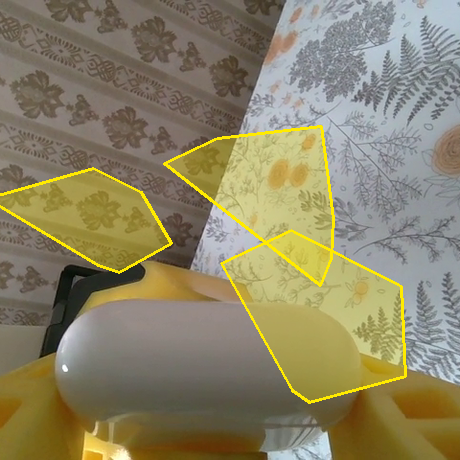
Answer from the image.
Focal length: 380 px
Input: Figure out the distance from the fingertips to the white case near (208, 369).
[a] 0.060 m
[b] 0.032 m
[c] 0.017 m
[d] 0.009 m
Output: b
